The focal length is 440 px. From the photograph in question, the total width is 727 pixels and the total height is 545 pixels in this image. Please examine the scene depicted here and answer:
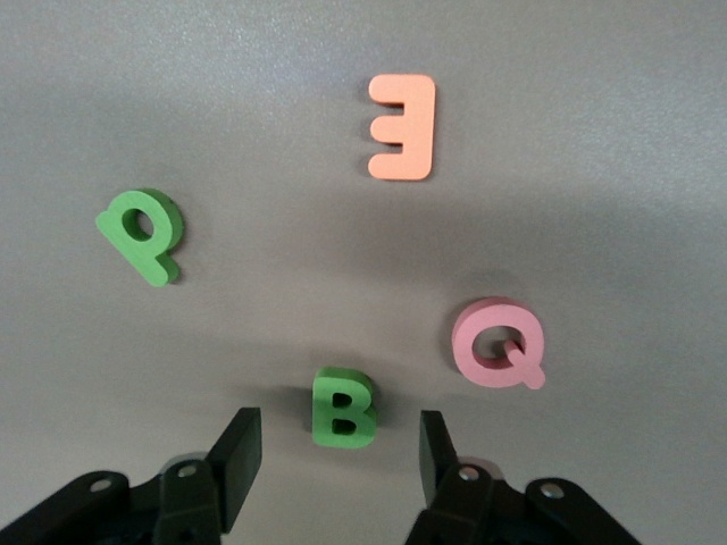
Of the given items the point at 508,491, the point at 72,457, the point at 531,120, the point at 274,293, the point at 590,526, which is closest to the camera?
the point at 590,526

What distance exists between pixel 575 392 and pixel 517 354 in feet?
0.111

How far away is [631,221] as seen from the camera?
14.8 centimetres

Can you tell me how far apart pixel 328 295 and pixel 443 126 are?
7.1 centimetres

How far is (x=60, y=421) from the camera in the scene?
186 millimetres

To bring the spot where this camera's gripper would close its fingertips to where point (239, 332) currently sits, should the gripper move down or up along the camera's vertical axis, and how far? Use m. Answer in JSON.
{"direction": "up", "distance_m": 0.041}

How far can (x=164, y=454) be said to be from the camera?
18.8cm

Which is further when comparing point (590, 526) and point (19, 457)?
point (19, 457)

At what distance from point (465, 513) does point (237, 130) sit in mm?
130

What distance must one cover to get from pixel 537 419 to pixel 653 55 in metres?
0.131

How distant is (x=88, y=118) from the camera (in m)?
0.149

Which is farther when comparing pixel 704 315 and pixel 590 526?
pixel 704 315

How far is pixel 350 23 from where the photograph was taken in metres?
0.136

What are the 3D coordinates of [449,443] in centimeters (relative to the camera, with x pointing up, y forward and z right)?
(-5.0, 13.3, 2.5)

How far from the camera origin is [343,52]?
0.138 meters

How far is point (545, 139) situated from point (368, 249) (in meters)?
0.069

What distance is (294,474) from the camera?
187 mm

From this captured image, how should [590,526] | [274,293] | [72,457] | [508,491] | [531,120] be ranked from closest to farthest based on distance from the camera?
[590,526] → [508,491] → [531,120] → [274,293] → [72,457]

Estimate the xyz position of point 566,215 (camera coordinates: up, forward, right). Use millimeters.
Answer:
(21, 149, 68)

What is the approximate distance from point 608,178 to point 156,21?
15.5 cm

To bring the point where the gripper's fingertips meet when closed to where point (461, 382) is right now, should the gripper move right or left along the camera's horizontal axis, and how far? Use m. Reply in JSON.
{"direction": "right", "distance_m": 0.047}

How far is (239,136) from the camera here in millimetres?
148

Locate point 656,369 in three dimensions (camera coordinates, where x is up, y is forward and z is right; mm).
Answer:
(-35, 163, 108)

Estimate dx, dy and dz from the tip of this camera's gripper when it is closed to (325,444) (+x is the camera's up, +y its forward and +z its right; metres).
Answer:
(-0.003, 0.008, -0.006)

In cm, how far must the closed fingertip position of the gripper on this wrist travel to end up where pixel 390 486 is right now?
4.0

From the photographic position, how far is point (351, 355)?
6.65 inches
